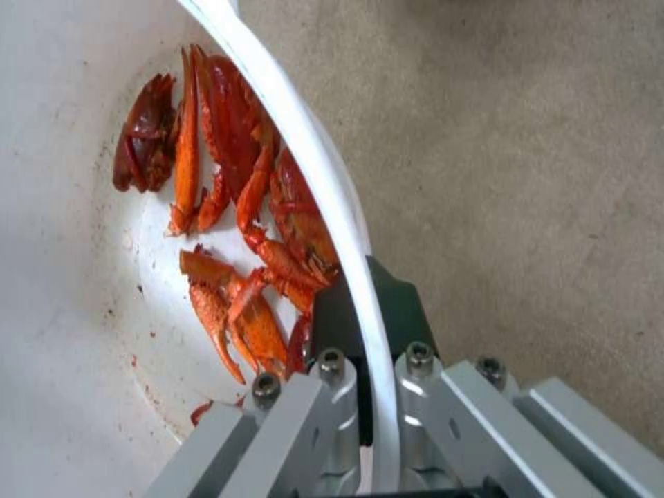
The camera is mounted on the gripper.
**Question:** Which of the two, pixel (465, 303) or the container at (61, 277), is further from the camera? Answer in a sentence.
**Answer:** Pixel (465, 303) is farther.

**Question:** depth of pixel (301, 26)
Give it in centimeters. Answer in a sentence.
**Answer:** That's 80.3 cm.

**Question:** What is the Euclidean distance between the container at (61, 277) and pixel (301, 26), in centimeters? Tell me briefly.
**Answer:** roughly 74.1 cm

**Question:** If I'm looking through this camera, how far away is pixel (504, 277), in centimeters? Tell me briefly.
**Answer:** Maybe 66.5 cm.

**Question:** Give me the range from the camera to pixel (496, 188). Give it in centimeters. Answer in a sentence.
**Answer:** Pixel (496, 188) sits about 66.3 cm away.

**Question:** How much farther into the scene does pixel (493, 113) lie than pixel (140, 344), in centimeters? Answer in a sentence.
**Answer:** My estimate is 45.5 cm.

